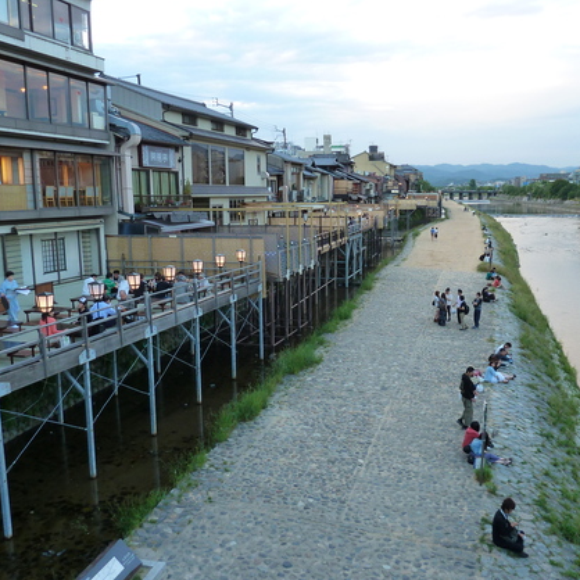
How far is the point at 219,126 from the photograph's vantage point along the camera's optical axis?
35.8 meters

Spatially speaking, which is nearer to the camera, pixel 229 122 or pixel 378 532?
pixel 378 532

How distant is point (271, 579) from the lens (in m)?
8.61

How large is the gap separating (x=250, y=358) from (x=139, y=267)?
531 cm

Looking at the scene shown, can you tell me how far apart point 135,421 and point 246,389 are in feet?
11.9

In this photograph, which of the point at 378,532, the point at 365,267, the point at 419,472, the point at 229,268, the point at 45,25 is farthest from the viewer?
the point at 365,267

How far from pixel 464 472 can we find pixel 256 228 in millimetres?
17487

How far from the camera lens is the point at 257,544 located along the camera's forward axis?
9497mm

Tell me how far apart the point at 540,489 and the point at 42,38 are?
58.7 ft

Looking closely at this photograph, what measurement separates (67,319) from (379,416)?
774cm

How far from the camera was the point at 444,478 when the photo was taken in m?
11.4

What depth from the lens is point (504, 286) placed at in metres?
32.1

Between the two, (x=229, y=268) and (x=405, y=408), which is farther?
(x=229, y=268)

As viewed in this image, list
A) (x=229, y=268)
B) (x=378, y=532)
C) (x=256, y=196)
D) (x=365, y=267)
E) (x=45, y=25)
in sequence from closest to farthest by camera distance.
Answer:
(x=378, y=532), (x=45, y=25), (x=229, y=268), (x=256, y=196), (x=365, y=267)

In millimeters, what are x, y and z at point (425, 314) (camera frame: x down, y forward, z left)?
(1107, 25907, -6169)

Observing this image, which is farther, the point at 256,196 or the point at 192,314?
the point at 256,196

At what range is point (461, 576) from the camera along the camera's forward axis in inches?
335

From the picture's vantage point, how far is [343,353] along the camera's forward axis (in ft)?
66.6

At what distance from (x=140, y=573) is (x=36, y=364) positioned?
4.65 m

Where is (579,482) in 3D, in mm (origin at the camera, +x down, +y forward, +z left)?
(4191, 12213, -6310)

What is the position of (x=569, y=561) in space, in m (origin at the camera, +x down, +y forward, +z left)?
(4.44, 9.16, -4.58)

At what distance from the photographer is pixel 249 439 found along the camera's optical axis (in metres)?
13.6

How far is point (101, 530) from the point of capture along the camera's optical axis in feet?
36.4
